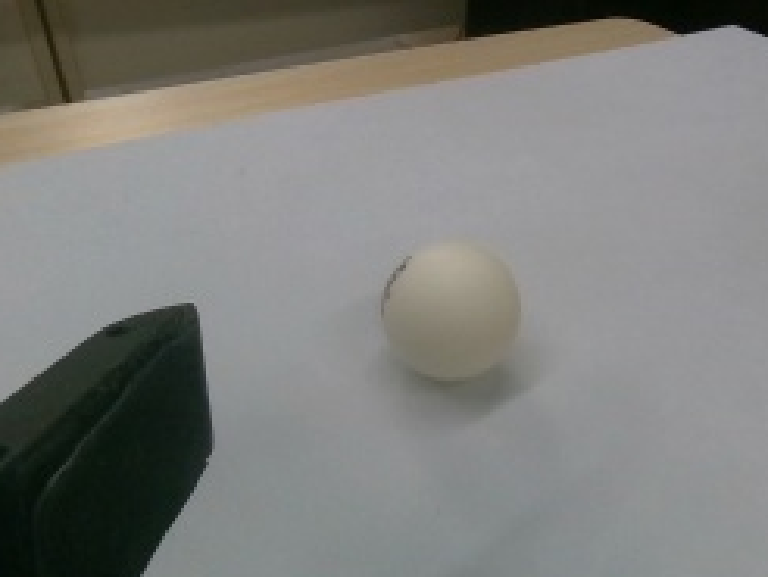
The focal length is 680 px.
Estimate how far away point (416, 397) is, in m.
0.195
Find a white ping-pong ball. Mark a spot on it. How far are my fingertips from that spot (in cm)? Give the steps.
Where the fingertips would meet: pixel (510, 332), depth ≈ 11.4 cm
White ping-pong ball: pixel (451, 310), depth ≈ 18.0 cm
Forward = object depth − fingertip depth = 18.0 − 11.4 = 6.6 cm
Right of the fingertips ≈ -1.0 cm
Down from the fingertips ≈ -0.1 cm
Total distance = √(forward² + right² + down²) = √(6.6² + (-1.0)² + (-0.1)²) = 6.7 cm
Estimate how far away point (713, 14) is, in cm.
101.7
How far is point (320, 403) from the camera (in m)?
0.190
